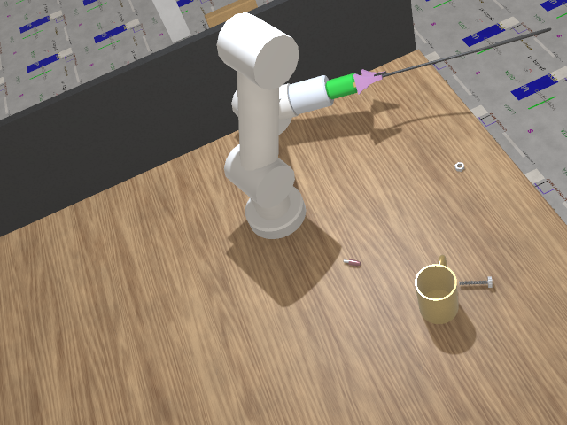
1. In this image, which is closer: the point at (x=221, y=99) or the mug at pixel (x=437, y=288)?
The mug at pixel (x=437, y=288)
2. For this image, determine the depth of the point at (x=262, y=217). I need it in m. Round it.
Roughly 1.3 metres
3. Is it the point at (x=228, y=11) or the point at (x=244, y=95) that's closer to the camera?
The point at (x=244, y=95)
4. camera to the point at (x=271, y=214) distance pls
I need it in m. Round it.
Roughly 1.2 metres
